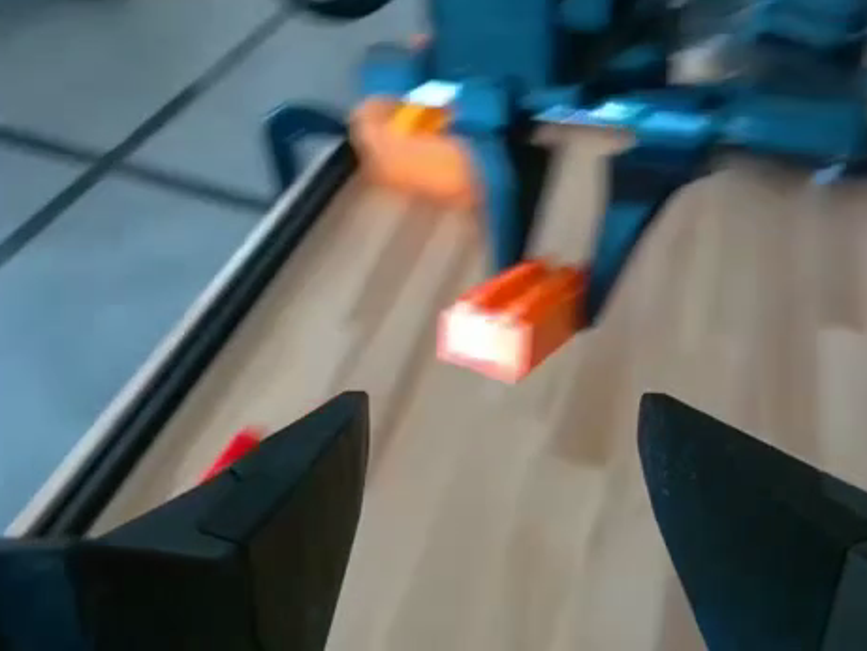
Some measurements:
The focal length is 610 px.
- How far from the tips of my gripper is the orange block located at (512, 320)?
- 103mm
